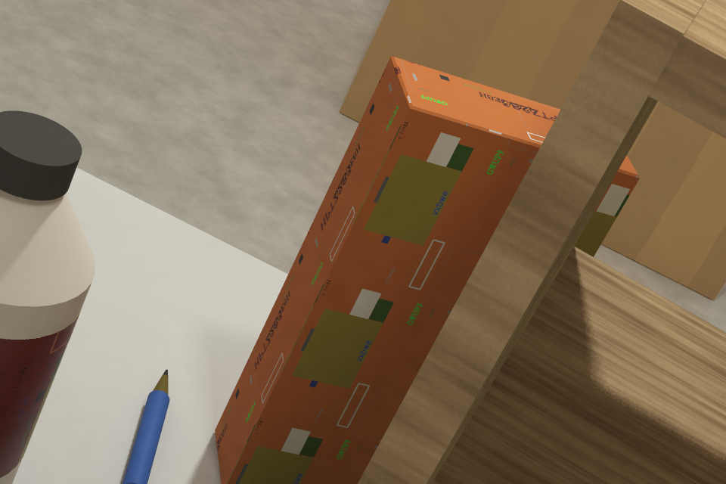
Input: Pick the farther one: the box located at (384, 273) or pixel (698, 225).
Output: Pixel (698, 225)
Input: How far from the box located at (384, 273) is pixel (398, 307)?
Output: 16 millimetres
Input: How far into the scene is pixel (453, 452), counting from the camera?
Output: 383 millimetres
Input: Tell me the distance from the viewpoint to pixel (179, 310).
Output: 668 millimetres
